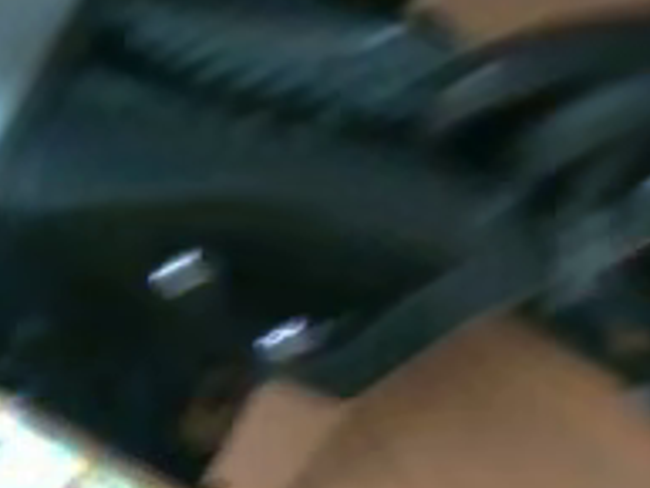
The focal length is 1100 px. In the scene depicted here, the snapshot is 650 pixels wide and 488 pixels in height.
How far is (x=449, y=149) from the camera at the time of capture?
0.434 ft

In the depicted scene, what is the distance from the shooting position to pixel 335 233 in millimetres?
142

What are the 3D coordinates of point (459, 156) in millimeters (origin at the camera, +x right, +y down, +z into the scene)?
(16, -10, 132)

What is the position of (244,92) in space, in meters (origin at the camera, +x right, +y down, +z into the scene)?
(-0.011, -0.020, 0.150)

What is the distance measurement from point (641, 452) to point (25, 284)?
24.12 inches

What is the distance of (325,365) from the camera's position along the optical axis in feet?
0.564

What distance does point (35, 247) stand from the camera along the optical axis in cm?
16.2

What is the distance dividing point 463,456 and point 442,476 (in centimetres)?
2.3

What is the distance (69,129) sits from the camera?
0.526ft

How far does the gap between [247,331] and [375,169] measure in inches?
1.86

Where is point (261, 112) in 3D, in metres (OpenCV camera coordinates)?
(-0.009, -0.017, 0.149)

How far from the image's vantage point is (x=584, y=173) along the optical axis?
12.2cm

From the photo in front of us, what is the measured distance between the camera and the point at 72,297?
0.558ft

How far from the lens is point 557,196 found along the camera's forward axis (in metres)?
0.124

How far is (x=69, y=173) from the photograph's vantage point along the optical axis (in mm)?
155

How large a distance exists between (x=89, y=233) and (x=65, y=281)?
15 mm
